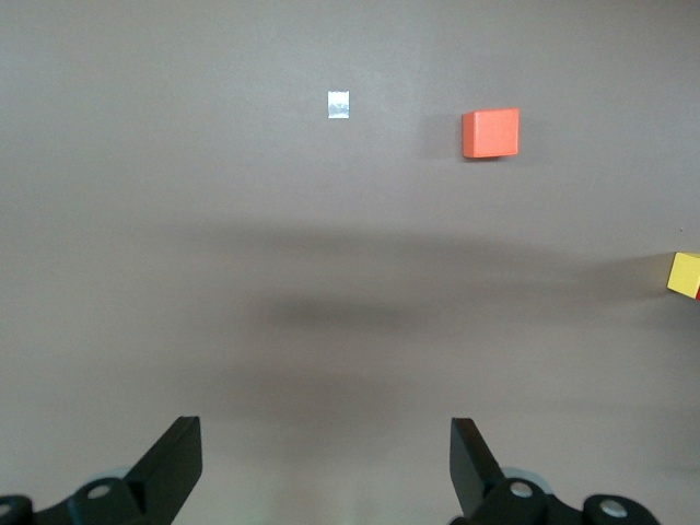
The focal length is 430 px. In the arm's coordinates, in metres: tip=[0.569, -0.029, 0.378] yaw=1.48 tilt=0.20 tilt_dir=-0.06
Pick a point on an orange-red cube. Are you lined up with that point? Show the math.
Orange-red cube: at (489, 130)
Spot straight below the gripper: (342, 230)
Offset right in the picture: about 0.164 m
Offset up in the picture: about 0.116 m
Picture right, in the arm's axes = (cos(yaw), sin(yaw)) = (cos(1.48), sin(1.48)) = (0.091, 0.996)
Picture up, in the arm's axes = (-sin(yaw), cos(yaw)) = (-0.996, 0.091)
Move = offset right * picture right + offset up * picture up = 0.164 * (0.091, 0.996) + 0.116 * (-0.996, 0.091) = (-0.101, 0.174) m
New position = tip + move = (0.569, -0.029) + (-0.101, 0.174) = (0.468, 0.145) m
Distance to move = sqrt((-0.101)^2 + 0.174^2) = 0.201 m
Lined up (within 0.02 m)? 0.201 >= 0.02, so no
